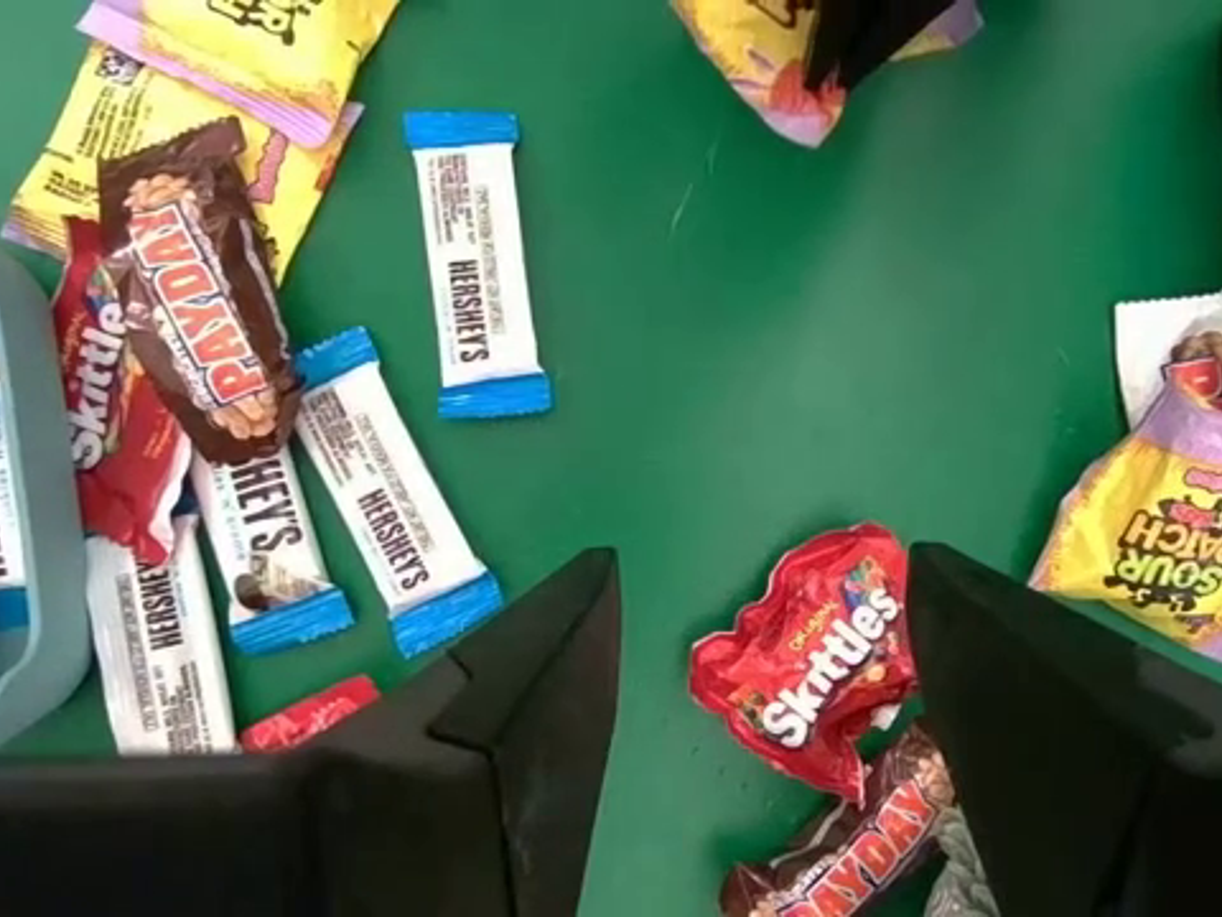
- the brown wrapper located at 187,263 estimated length: 92 millimeters
- point-to-point distance the brown wrapper located at 187,263–the red pouch located at 798,676: 202 millimeters
